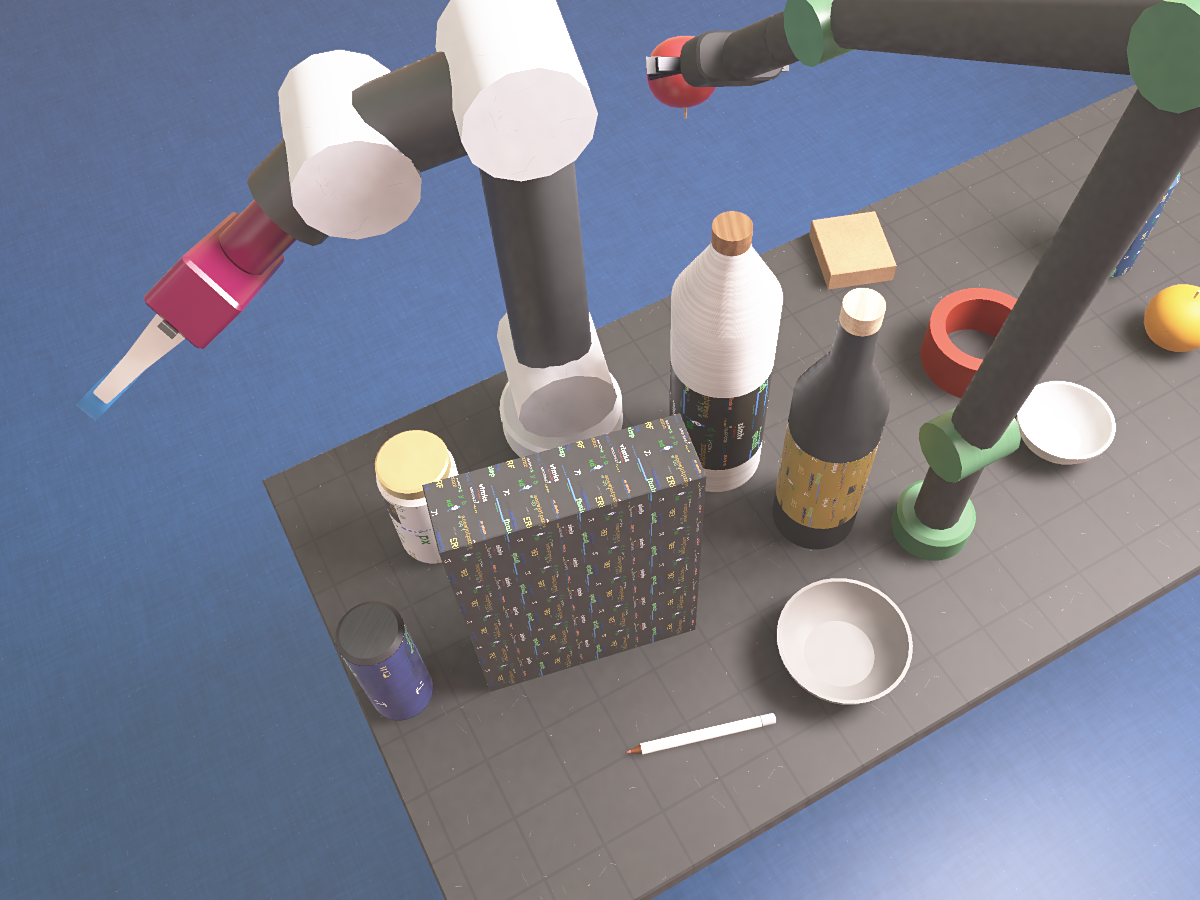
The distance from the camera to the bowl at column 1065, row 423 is 105.6 centimeters.
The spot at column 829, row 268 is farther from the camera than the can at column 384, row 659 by 32.6 centimeters.
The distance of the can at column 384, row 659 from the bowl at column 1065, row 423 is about 68.0 centimeters.
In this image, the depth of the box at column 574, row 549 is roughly 77.2 centimeters.
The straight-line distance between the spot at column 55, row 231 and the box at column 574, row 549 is 210.2 centimeters.
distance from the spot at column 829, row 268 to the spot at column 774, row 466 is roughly 24.0 centimeters
